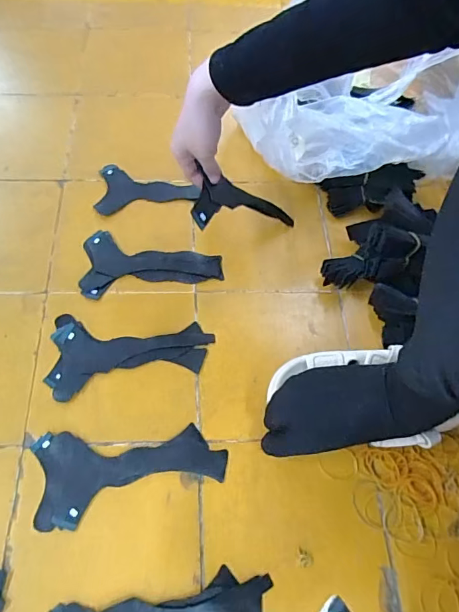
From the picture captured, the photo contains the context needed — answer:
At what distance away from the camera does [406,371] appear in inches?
15.68

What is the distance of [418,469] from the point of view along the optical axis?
515 mm

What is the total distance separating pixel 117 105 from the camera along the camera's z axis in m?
0.743

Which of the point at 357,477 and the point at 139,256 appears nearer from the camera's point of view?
the point at 357,477

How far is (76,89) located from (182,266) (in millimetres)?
404

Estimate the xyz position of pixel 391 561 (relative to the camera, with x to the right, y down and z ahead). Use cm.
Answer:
(17.2, 27.3, 47.9)

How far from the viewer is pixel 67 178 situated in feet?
2.192

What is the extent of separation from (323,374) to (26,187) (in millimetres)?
508

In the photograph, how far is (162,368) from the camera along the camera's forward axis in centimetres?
54.4

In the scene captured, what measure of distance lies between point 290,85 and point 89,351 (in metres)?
0.374

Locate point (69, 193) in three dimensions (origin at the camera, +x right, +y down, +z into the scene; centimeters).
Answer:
(-24.2, -16.9, 65.4)

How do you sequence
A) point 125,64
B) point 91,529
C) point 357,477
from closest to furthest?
1. point 91,529
2. point 357,477
3. point 125,64

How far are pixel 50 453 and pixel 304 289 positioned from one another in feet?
1.257

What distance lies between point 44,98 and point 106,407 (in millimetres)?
555

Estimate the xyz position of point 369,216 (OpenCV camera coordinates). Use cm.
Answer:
(21.0, -13.5, 66.9)

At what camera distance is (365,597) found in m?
0.462

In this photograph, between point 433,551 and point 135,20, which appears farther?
point 135,20

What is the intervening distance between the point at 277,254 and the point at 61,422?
370 mm

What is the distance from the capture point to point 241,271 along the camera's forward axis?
62.7cm

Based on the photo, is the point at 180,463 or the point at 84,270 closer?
the point at 180,463

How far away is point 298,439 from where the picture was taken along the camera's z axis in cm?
47.6

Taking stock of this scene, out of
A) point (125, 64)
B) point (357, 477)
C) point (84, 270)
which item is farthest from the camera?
point (125, 64)

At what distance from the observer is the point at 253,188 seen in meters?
0.693
